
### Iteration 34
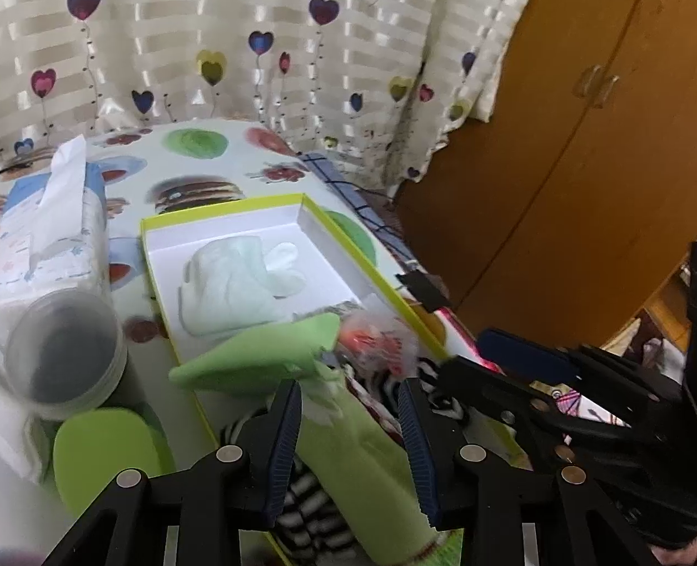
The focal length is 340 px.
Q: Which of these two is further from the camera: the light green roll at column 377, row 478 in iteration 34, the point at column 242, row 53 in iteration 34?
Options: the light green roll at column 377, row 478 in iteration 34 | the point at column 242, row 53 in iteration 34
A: the point at column 242, row 53 in iteration 34

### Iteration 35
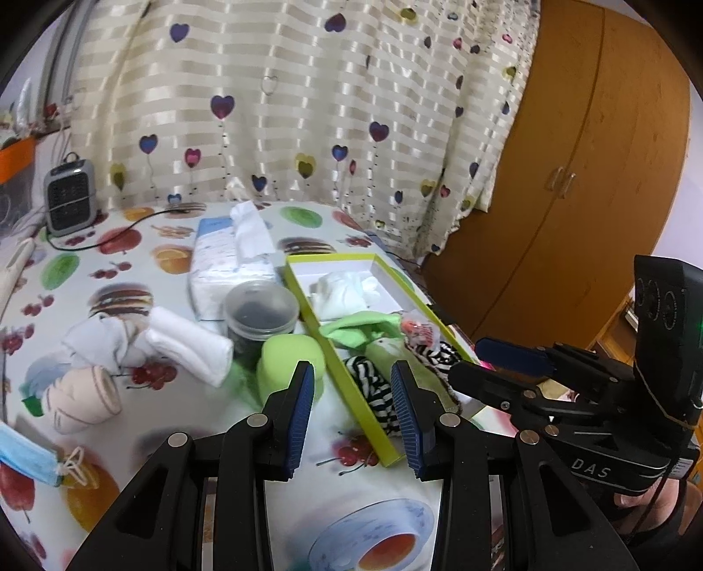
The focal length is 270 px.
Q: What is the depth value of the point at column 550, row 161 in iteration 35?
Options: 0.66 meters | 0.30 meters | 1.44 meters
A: 0.66 meters
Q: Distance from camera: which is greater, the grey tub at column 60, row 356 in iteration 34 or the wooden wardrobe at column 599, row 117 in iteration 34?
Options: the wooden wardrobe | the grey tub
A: the wooden wardrobe

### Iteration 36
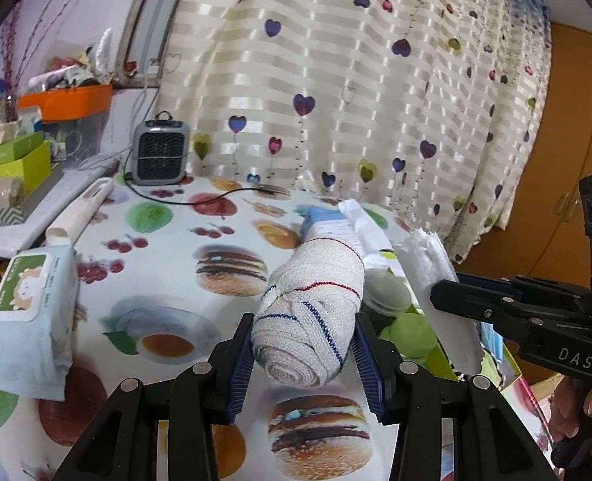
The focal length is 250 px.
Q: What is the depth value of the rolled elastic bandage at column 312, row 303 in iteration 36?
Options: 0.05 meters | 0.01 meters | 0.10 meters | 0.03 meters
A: 0.10 meters
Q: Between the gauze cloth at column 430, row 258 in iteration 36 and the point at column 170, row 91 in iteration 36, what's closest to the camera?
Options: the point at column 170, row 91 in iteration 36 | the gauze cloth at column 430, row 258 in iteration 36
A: the gauze cloth at column 430, row 258 in iteration 36

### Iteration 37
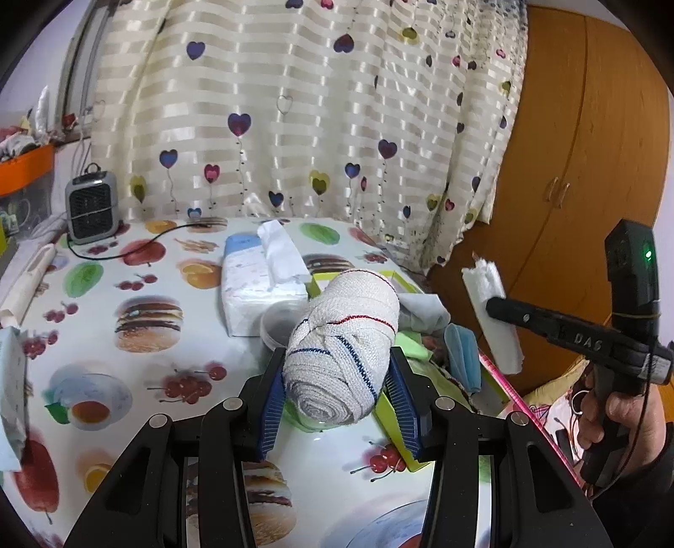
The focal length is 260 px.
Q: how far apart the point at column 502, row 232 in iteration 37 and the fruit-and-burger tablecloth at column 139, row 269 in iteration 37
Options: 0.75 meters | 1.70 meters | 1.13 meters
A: 1.13 meters
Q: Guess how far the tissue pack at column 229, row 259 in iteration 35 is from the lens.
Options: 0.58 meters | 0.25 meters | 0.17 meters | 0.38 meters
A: 0.25 meters
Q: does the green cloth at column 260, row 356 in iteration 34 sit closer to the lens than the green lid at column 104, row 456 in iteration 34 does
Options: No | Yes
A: No
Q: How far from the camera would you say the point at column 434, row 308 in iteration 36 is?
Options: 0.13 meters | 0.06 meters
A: 0.13 meters
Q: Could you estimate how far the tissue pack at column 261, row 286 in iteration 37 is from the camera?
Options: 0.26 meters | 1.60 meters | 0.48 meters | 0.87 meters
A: 0.26 meters
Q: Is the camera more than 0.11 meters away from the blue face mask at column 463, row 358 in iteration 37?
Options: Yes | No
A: Yes
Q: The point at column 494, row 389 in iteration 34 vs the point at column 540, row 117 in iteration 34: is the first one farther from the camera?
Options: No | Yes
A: No
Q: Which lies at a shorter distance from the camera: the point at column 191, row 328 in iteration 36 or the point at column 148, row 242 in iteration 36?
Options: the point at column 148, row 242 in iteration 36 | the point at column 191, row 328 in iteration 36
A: the point at column 191, row 328 in iteration 36
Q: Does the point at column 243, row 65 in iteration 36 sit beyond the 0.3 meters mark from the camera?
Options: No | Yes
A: Yes
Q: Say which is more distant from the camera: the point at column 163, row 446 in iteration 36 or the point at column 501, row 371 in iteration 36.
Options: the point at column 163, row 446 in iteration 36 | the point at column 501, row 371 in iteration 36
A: the point at column 501, row 371 in iteration 36
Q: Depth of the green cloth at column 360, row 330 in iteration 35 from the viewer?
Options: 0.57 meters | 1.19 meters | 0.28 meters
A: 0.28 meters
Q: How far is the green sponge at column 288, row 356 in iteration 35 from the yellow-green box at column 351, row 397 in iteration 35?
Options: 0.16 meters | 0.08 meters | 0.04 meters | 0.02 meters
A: 0.08 meters
